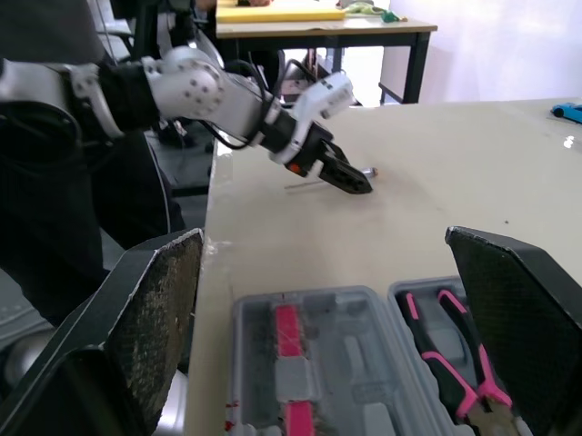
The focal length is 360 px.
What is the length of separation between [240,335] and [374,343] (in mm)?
98

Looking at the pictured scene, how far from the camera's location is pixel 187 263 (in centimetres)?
8.9

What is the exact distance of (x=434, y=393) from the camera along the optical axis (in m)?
0.22

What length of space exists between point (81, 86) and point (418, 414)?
0.37 m

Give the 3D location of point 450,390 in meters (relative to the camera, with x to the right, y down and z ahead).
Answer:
(0.102, 0.110, 0.225)

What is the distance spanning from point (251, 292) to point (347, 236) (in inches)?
4.90

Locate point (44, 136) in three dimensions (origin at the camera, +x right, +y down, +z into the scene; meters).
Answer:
(-0.206, -0.068, 0.295)

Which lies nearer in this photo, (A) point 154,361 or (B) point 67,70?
(A) point 154,361

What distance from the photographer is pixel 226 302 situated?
0.31 meters

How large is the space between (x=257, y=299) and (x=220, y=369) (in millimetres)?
61

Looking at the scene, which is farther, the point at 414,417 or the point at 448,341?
the point at 448,341

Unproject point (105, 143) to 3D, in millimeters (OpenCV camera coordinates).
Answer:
(-186, -75, 356)

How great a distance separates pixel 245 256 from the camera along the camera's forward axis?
1.183 feet

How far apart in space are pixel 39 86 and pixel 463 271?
1.133 feet

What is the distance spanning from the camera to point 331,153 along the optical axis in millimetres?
419

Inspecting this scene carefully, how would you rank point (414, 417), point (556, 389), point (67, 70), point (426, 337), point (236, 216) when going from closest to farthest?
point (556, 389) < point (414, 417) < point (426, 337) < point (67, 70) < point (236, 216)

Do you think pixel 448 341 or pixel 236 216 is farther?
pixel 236 216

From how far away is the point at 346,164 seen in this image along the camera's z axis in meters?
0.43

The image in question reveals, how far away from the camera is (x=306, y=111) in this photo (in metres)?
0.39

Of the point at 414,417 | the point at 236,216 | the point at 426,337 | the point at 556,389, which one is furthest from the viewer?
the point at 236,216

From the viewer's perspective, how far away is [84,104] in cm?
32.2

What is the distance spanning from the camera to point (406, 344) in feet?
0.83
